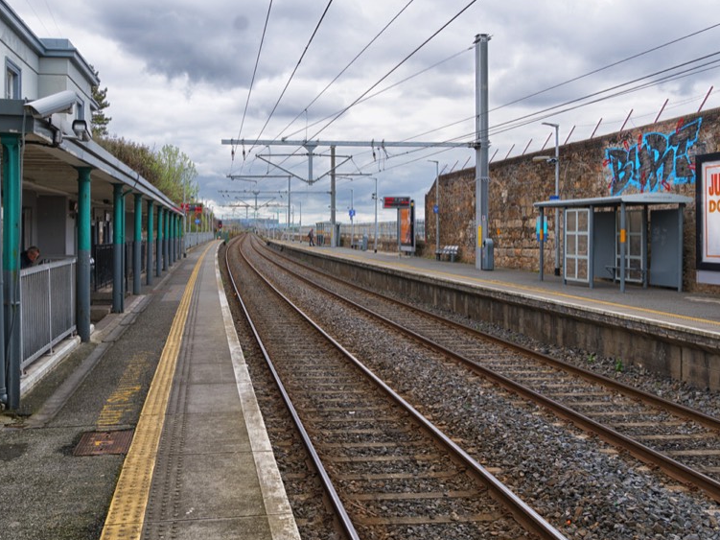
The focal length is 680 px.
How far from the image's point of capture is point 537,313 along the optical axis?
13.9 metres

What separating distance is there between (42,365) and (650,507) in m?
7.11

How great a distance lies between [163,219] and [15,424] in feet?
85.6

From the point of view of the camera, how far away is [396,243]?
46.5 metres

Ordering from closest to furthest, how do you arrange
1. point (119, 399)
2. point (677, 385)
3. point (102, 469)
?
point (102, 469), point (119, 399), point (677, 385)

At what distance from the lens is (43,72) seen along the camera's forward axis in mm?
18643

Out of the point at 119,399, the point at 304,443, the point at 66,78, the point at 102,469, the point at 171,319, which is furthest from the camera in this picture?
the point at 66,78

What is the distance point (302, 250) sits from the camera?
4771 centimetres

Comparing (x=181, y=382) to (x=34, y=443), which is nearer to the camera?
(x=34, y=443)

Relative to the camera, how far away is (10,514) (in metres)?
4.57

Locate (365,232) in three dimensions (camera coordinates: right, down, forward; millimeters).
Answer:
(428, -3227, 57663)

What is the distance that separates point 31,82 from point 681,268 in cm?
1729

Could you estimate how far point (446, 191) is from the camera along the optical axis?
112ft

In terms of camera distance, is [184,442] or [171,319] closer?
[184,442]

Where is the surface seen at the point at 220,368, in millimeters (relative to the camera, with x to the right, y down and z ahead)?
(-1991, 1392, 9548)

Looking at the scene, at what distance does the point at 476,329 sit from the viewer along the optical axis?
14408 millimetres

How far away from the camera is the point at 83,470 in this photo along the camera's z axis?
5.43 m

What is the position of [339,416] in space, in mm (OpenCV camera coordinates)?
(-241, 1662, 7808)

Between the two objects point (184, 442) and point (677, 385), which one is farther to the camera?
point (677, 385)

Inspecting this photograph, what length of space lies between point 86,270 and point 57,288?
62.6 inches

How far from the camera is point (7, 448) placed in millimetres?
5944

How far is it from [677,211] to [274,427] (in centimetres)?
1233

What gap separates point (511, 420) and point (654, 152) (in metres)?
12.9
